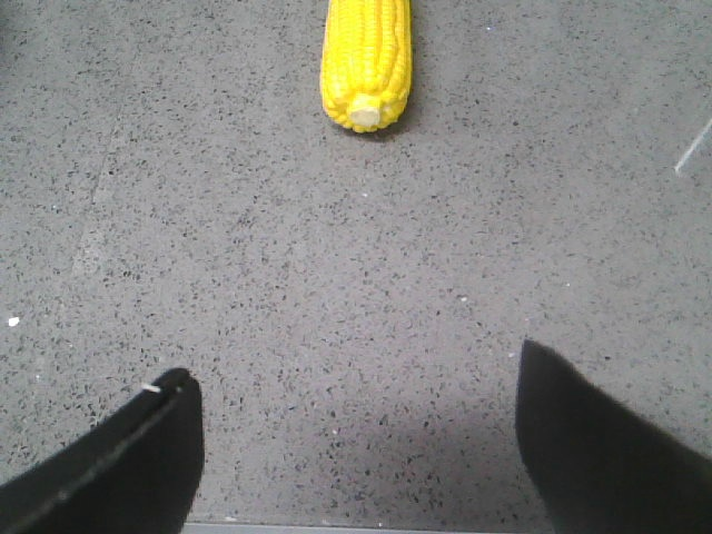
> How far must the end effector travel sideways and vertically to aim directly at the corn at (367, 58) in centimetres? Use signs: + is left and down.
[-0.3, -6.6]
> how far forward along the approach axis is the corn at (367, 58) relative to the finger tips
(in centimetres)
21.0
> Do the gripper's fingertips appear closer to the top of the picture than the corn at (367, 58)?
no
